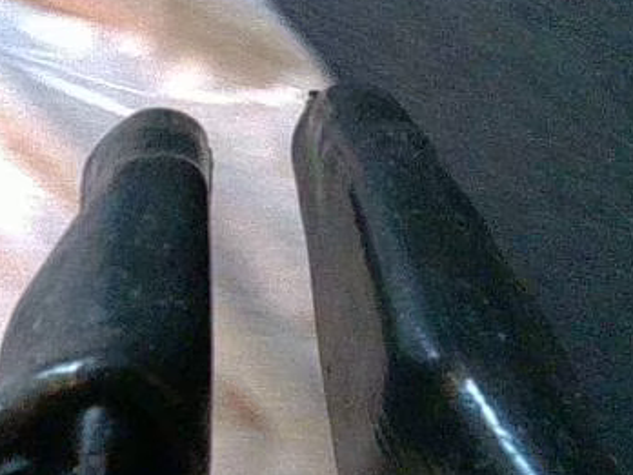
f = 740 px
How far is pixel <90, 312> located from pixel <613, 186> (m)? 0.11
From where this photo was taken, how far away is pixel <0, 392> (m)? 0.06
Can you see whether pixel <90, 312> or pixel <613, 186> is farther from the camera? pixel <613, 186>
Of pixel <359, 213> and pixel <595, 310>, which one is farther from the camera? pixel <595, 310>
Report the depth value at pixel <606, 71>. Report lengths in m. 0.14
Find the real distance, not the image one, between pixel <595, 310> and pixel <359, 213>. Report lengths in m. 0.09
